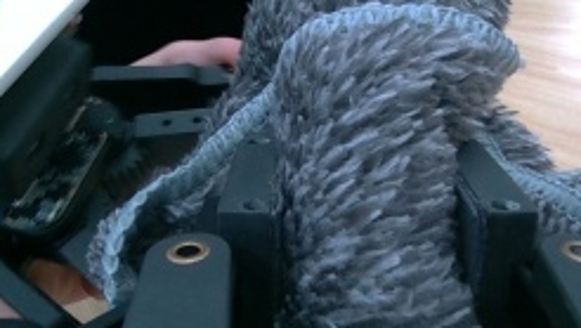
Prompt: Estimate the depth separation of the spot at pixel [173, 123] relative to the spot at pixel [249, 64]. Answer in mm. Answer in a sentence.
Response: From the camera, the spot at pixel [173, 123] is more distant than the spot at pixel [249, 64] by 64 millimetres.

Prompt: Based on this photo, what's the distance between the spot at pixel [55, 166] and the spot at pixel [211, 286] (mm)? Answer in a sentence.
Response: Measured in 3D, the distance from the spot at pixel [55, 166] to the spot at pixel [211, 286] is 111 millimetres.

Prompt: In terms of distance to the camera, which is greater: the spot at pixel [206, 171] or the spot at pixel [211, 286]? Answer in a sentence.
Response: Between the spot at pixel [206, 171] and the spot at pixel [211, 286], the object deeper in the scene is the spot at pixel [206, 171].

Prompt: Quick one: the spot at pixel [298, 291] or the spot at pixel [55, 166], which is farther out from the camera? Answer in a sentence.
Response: Of the two, the spot at pixel [55, 166] and the spot at pixel [298, 291], the farther is the spot at pixel [55, 166].

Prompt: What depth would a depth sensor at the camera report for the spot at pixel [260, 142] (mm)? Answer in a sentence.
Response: The scene depth at the spot at pixel [260, 142] is 90 millimetres.

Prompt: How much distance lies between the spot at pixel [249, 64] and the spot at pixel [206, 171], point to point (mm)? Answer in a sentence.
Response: Measured in 3D, the distance from the spot at pixel [249, 64] to the spot at pixel [206, 171] is 26 millimetres.

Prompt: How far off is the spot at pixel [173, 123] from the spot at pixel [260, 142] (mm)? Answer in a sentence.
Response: The straight-line distance between the spot at pixel [260, 142] and the spot at pixel [173, 123] is 88 millimetres.

